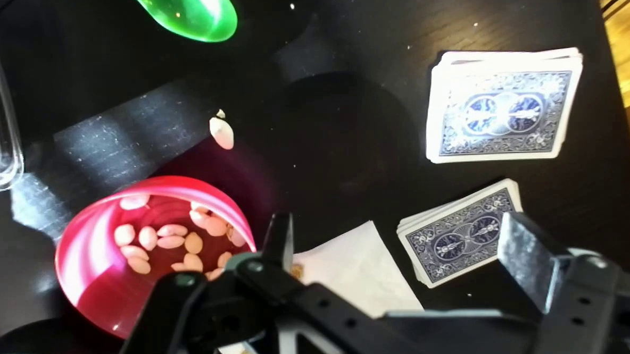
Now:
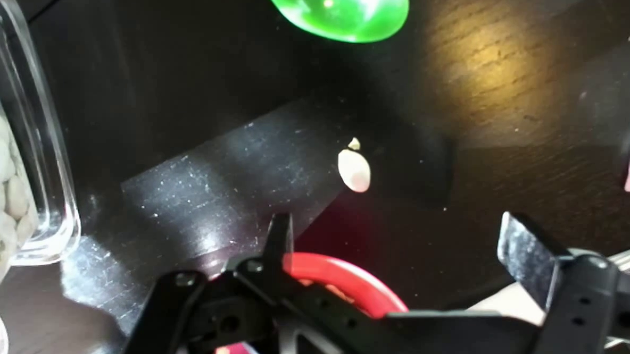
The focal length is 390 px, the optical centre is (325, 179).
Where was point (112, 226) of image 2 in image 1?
[48, 167]
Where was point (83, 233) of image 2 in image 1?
[26, 170]
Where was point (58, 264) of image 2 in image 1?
[8, 193]
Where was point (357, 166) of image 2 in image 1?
[224, 130]
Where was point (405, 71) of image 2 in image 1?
[252, 64]
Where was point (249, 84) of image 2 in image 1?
[141, 67]
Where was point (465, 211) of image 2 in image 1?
[309, 168]
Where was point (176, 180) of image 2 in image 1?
[93, 134]
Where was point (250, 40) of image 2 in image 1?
[140, 38]
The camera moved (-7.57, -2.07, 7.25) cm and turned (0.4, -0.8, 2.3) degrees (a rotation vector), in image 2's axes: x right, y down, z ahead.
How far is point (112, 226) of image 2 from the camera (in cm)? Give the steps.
Same point in image 1: (48, 167)
Lens distortion: small
Without the rotation = (48, 167) rotated by (-0.4, 0.8, -2.3) degrees = (56, 181)
Shift in x = 56 − 112 = -56 px
Pixels from centre = 56 − 325 = -269 px
Depth = (focal length × move right − pixels from centre × move ahead) ÷ shift = (390 × (-7.57) − (-269) × 7.25) ÷ (-56) = (-2952.3 − (-1950.25)) ÷ (-56) = -1002.05 ÷ (-56) = 17.9 cm
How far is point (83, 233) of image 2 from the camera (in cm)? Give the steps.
Same point in image 1: (26, 170)
Lens distortion: small
Without the rotation = (26, 170) rotated by (-0.4, 0.8, -2.3) degrees = (34, 185)
Shift in x = 34 − 83 = -49 px
Pixels from centre = 34 − 325 = -291 px
Depth = (focal length × move right − pixels from centre × move ahead) ÷ shift = (390 × (-7.57) − (-291) × 7.25) ÷ (-49) = (-2952.3 − (-2109.75)) ÷ (-49) = -842.55 ÷ (-49) = 17.2 cm
